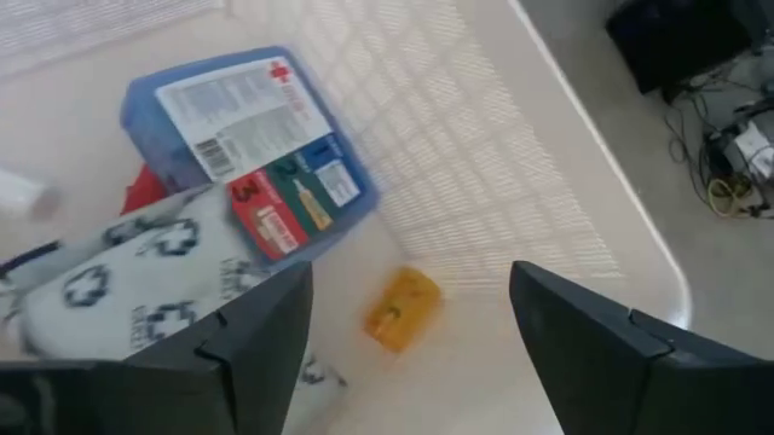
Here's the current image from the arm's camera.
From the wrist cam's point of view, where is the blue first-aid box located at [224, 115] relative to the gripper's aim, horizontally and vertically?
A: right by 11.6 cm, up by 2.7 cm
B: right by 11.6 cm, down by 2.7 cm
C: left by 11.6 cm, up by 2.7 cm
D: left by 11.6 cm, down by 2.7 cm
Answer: C
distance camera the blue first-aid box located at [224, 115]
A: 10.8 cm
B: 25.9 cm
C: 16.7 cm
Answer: B
